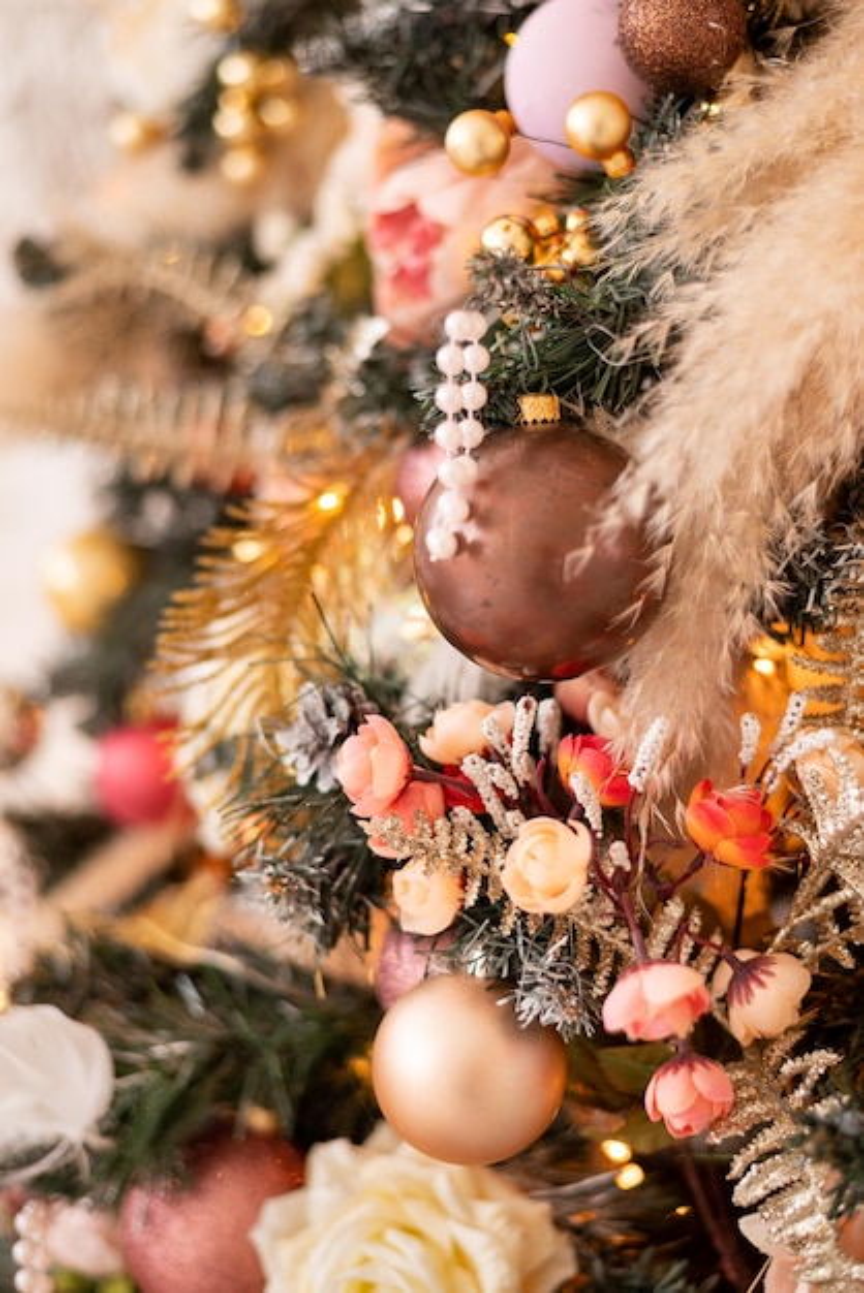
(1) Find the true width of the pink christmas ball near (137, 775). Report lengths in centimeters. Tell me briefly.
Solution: Looks like 5.6 cm.
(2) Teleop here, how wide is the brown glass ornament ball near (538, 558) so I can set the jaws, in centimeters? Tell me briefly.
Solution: I'd say 7.9 cm.
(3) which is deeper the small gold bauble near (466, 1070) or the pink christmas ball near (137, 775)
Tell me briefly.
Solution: It would be the pink christmas ball.
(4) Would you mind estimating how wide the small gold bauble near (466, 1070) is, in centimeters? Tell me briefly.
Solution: That'd be about 6.3 cm.
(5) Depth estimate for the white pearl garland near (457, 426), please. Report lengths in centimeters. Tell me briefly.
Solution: 58.8 cm or so.
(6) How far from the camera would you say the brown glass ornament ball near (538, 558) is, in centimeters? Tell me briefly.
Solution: Around 58.0 cm.
